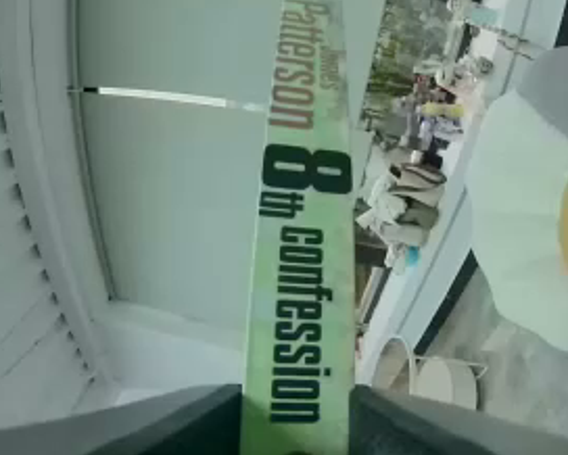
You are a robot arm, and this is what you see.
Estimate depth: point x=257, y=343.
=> 9.9 cm
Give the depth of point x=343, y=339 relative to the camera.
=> 9.6 cm
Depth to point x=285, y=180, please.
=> 11.5 cm
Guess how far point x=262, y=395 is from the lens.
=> 9.2 cm
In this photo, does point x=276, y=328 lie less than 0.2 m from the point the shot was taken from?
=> yes
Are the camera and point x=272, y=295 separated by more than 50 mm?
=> yes
